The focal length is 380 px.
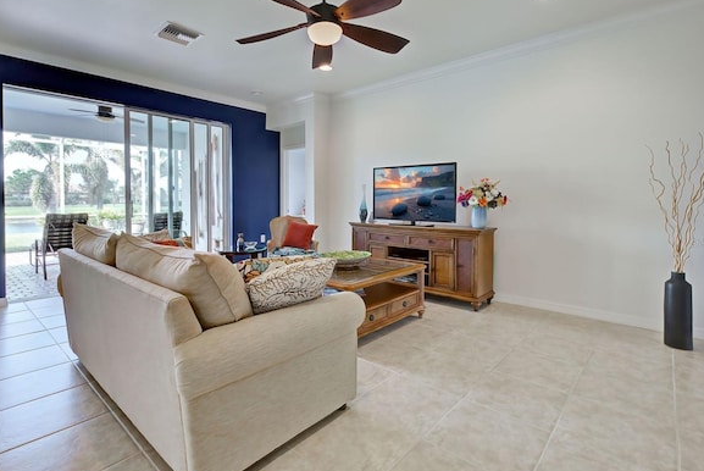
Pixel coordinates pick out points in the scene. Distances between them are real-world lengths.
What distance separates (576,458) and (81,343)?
2.82 meters

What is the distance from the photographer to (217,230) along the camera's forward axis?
5.99 meters

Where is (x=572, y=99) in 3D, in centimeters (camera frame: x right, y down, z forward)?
(213, -131, 371)

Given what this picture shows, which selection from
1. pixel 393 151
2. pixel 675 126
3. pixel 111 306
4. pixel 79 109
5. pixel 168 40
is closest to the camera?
pixel 111 306

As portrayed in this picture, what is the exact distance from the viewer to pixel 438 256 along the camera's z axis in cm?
414

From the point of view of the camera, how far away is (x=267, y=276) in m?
1.66

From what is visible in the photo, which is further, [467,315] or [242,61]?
[242,61]

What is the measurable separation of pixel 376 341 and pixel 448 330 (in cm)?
70

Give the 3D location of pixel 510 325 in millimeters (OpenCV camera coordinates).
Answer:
(1440, 818, 3442)

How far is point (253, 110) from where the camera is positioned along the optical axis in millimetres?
6333

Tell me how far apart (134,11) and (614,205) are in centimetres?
457

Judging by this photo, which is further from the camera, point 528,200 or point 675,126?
point 528,200

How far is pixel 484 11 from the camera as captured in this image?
10.8 ft

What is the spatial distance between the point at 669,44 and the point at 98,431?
192 inches

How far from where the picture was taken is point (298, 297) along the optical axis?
1.77m

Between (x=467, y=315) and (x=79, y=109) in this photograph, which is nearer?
(x=467, y=315)

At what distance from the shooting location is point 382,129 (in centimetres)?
530

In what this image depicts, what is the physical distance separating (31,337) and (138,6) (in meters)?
2.90

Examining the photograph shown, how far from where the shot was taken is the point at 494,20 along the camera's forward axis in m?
3.44

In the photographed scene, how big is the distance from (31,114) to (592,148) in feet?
27.3

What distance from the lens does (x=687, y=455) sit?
1666 mm

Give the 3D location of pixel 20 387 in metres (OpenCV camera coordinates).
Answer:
(-2.01, 0.92, 2.22)

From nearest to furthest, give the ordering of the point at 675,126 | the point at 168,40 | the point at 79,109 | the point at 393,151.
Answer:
the point at 675,126 → the point at 168,40 → the point at 393,151 → the point at 79,109
